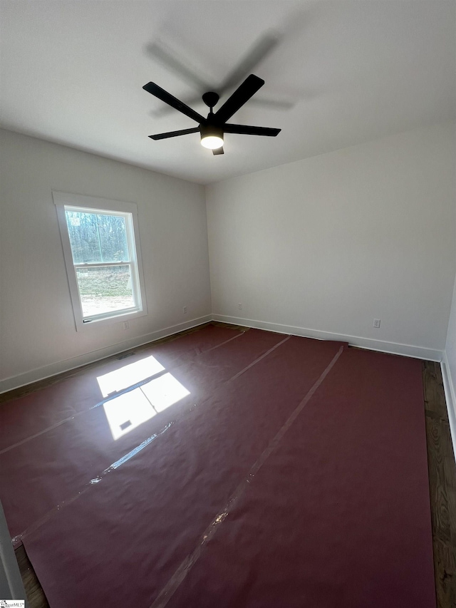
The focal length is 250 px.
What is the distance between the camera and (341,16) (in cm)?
146

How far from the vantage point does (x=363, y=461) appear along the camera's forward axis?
1.77 m

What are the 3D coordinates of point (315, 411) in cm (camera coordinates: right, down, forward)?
(80, 98, 231)

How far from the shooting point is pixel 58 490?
1624 mm

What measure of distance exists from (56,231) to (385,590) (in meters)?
3.98

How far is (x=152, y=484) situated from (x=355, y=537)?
120 cm

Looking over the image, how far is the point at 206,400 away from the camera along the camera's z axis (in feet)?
8.35

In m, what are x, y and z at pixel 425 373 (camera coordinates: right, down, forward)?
(2.23, 0.78, 2.87)

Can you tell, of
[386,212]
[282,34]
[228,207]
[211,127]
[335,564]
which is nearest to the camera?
[335,564]

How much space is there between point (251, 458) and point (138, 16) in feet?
9.35

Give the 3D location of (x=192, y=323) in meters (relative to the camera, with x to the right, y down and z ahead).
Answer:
(-0.69, 0.38, 4.97)

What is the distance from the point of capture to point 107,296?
3.74 meters

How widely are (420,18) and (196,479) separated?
124 inches

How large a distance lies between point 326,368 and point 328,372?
8 cm

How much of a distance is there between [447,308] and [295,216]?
231 cm

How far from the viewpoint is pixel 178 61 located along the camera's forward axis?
69.8 inches

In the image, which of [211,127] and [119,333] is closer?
[211,127]

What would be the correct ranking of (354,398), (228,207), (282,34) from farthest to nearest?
(228,207), (354,398), (282,34)

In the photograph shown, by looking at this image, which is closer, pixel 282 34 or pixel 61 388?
pixel 282 34

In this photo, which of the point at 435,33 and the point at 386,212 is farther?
the point at 386,212

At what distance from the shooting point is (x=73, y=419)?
233 centimetres

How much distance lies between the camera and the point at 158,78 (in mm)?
1934

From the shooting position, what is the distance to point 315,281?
12.9 ft
